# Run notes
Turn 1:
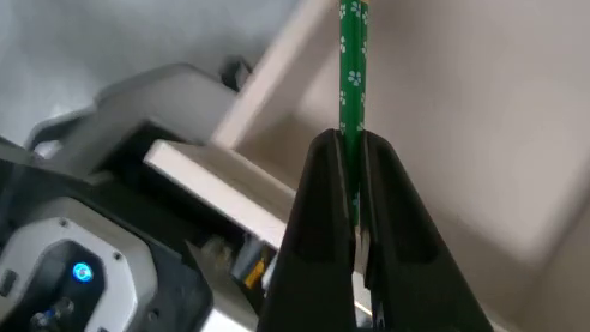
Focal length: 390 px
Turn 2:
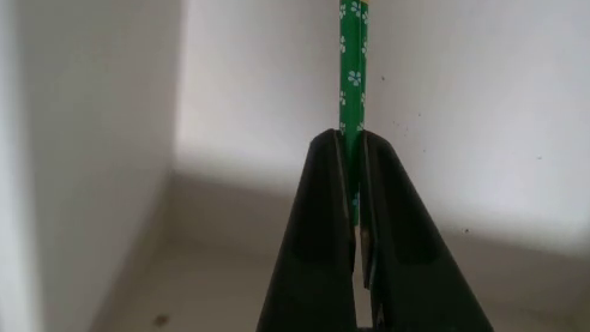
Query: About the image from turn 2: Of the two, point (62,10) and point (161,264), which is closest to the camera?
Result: point (62,10)
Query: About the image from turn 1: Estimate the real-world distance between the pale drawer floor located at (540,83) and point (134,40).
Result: 31.5in
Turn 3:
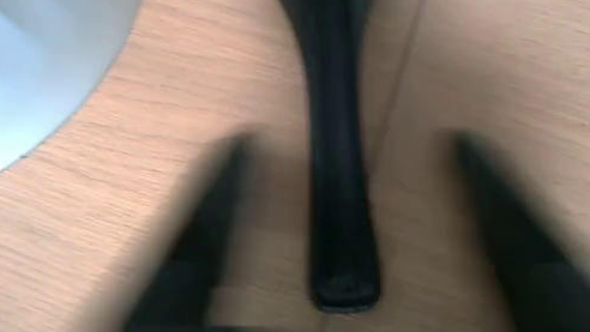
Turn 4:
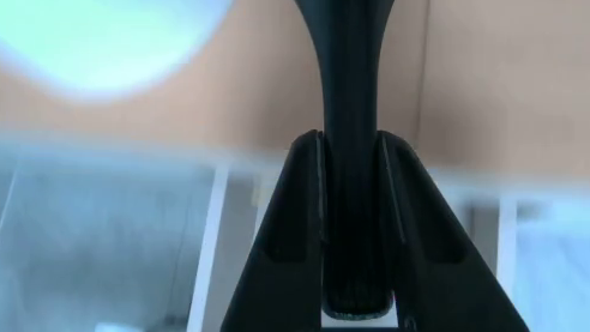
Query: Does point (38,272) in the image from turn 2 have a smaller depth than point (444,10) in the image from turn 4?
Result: yes
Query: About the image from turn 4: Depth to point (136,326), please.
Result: 41.3in
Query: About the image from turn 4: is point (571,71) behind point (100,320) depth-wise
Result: no
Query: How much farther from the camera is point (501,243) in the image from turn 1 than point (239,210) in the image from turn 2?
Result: 5.1in
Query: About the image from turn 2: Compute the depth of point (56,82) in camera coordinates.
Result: 6.1in
